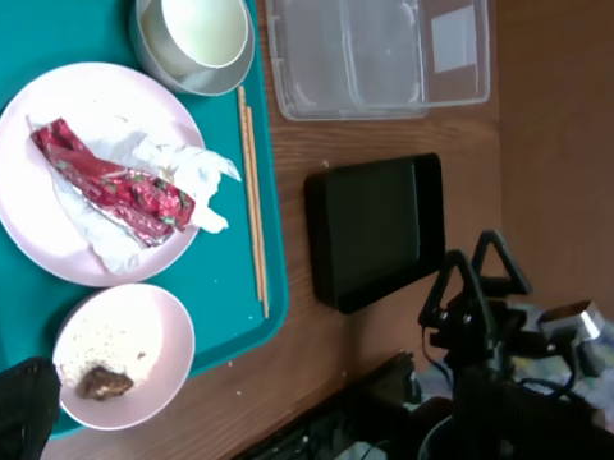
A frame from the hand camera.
(1) Which side edge of the image is the white napkin at pixel 189,166 not close to, left or right?
A: left B: right
Solution: B
(2) Were the cup exchanged with an item placed at the very middle of the picture, in which direction, right or left, would the cup be carried?
A: right B: left
Solution: A
(3) Is 'go left' good advice for getting the gripper to the cup, judging by the camera view?
A: no B: yes
Solution: B
